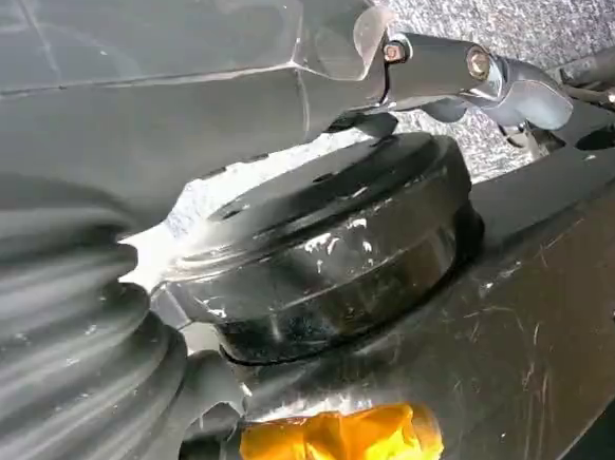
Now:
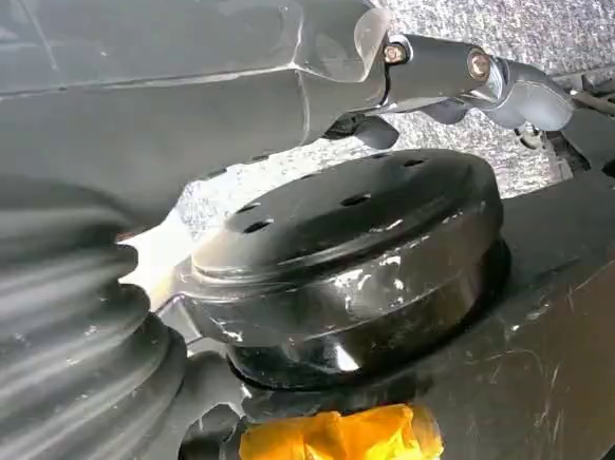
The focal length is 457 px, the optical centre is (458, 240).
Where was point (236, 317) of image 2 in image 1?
[217, 292]
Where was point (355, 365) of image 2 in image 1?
[335, 331]
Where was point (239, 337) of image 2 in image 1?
[222, 312]
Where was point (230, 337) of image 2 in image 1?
[215, 314]
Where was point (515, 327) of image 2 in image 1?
[488, 285]
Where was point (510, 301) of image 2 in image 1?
[482, 261]
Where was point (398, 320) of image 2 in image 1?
[372, 282]
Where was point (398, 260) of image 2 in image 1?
[364, 222]
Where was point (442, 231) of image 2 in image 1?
[404, 193]
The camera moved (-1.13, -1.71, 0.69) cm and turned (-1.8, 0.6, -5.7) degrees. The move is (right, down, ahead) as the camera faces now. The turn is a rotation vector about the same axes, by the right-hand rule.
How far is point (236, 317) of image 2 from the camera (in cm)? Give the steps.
In image 1: (217, 292)
Lens distortion: small
With the camera's turn undone = (217, 292) rotated by (1.8, -0.6, 5.7) degrees = (208, 253)
Shift in y = 253 − 317 = -64 px
Pixels from centre = 253 − 240 = 13 px
Depth = (focal length × move down − pixels from centre × move ahead) / shift = (457 × (-1.71) − 13 × 0.69) / (-64) = (-781.47 − 8.97) / (-64) = -790.44 / (-64) = 12.4 cm
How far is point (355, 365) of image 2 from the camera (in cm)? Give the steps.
In image 1: (335, 331)
Lens distortion: small
With the camera's turn undone = (335, 331) rotated by (1.8, -0.6, 5.7) degrees = (323, 304)
Shift in y = 304 − 365 = -61 px
Pixels from centre = 304 − 240 = 64 px
Depth = (focal length × move down − pixels from centre × move ahead) / shift = (457 × (-1.71) − 64 × 0.69) / (-61) = (-781.47 − 44.16) / (-61) = -825.63 / (-61) = 13.5 cm
